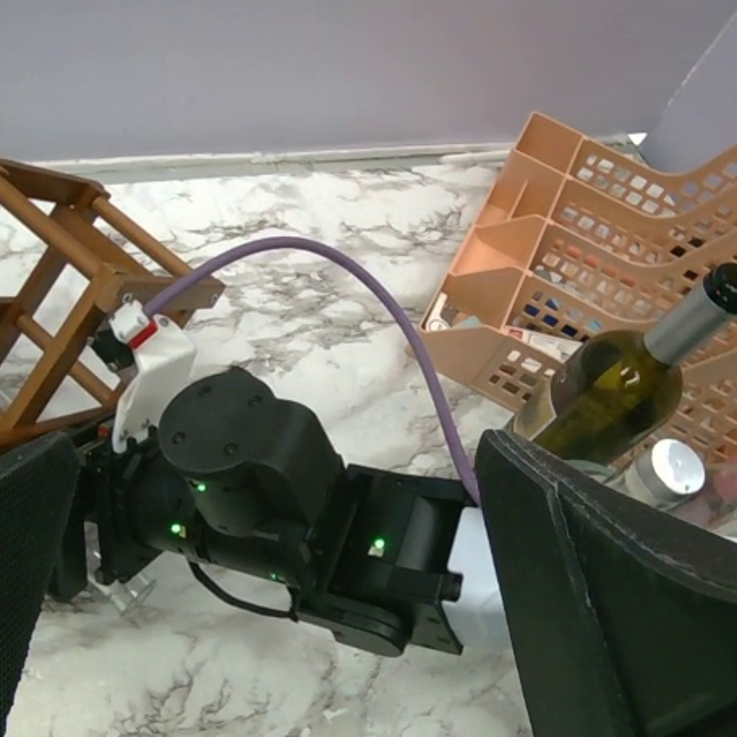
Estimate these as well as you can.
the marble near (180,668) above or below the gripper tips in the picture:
below
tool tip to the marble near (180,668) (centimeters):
40
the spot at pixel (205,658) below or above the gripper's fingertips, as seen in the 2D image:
below
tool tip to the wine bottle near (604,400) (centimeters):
37
